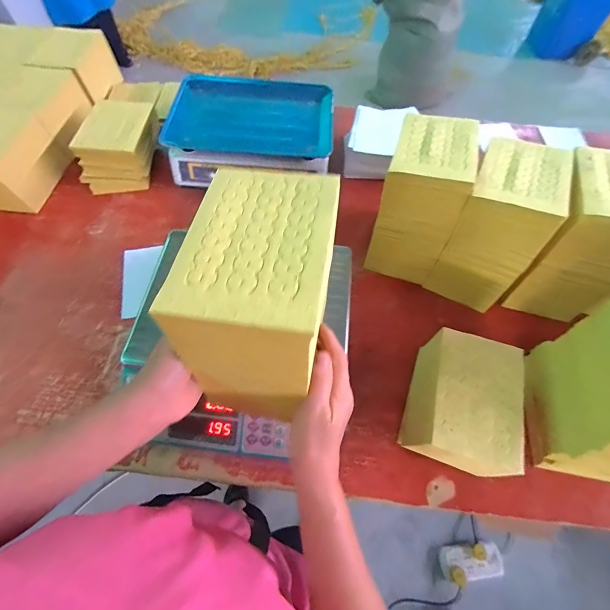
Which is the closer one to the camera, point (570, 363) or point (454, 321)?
point (570, 363)

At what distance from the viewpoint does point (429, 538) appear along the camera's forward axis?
1134mm

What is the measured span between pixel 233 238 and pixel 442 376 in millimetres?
318

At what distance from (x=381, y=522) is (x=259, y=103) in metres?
1.407

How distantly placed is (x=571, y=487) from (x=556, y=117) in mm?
2343

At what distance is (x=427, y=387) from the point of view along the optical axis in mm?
443

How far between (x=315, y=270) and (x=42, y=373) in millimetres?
517

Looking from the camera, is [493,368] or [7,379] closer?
[493,368]

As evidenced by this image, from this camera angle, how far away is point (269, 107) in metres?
0.714

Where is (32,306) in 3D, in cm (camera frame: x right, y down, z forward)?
(-48.2, 0.3, 57.6)

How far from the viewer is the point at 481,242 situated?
1.609 feet

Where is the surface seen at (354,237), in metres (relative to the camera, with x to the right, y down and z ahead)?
(0.100, -0.136, 0.661)

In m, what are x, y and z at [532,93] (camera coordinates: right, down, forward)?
(1.488, -1.383, 2.124)

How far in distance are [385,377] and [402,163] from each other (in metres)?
0.330

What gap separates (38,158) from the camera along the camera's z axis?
2.179 feet

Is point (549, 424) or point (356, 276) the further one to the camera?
point (356, 276)

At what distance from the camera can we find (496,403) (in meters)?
0.411

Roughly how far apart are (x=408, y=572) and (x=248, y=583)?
116.8 cm

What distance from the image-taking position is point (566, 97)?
6.775 ft

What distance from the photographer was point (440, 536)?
1.142 meters

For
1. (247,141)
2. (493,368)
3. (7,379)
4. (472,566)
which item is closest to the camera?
(493,368)

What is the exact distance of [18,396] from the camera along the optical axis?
0.491m

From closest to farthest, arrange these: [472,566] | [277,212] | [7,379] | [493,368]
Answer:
[277,212] < [493,368] < [7,379] < [472,566]
